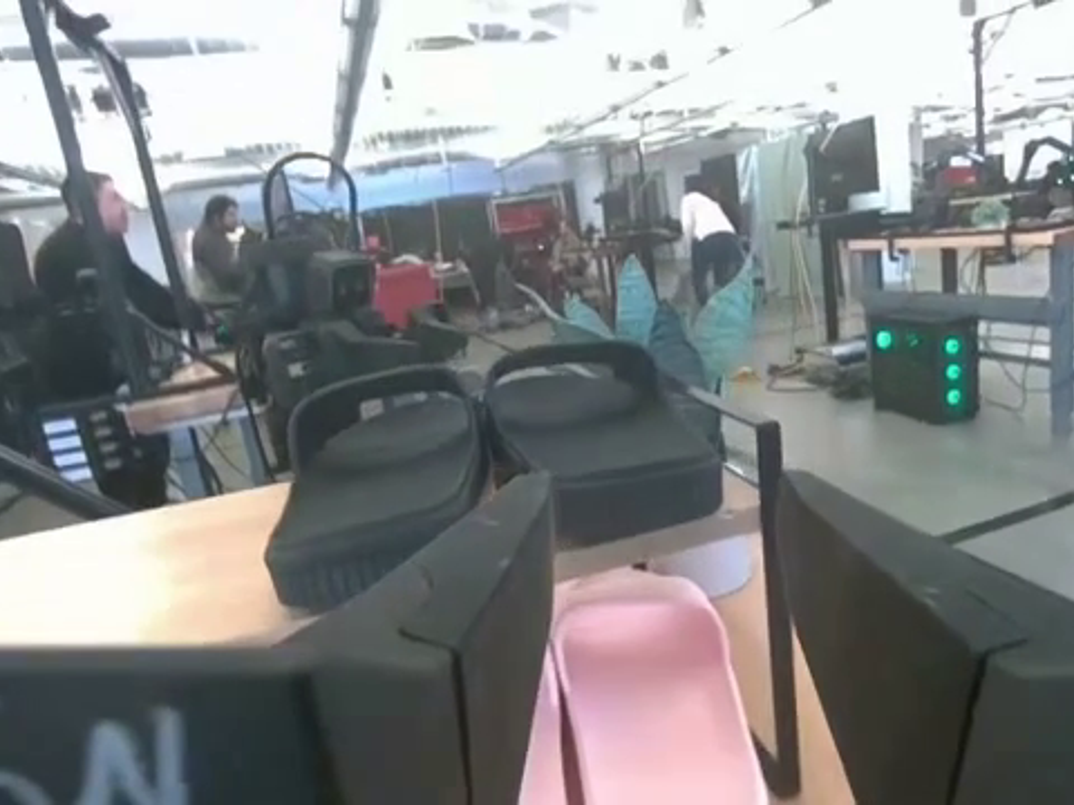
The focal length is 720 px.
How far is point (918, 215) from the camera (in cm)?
373.9
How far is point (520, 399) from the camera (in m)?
0.369
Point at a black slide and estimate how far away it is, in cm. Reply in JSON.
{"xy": [392, 468], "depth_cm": 31.6}
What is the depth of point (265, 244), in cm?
61.7
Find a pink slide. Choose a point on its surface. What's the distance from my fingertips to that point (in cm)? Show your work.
Where the fingertips would meet: at (668, 522), depth: about 10.9 cm
Pink slide: at (636, 640), depth: about 41.0 cm
Forward = object depth - fingertip depth = 41.0 - 10.9 = 30.1 cm
Right of the fingertips: about 1.1 cm
Down from the fingertips: about 11.9 cm
Straight-line distance = sqrt(forward^2 + right^2 + down^2) = sqrt(30.1^2 + 1.1^2 + 11.9^2) = 32.4 cm
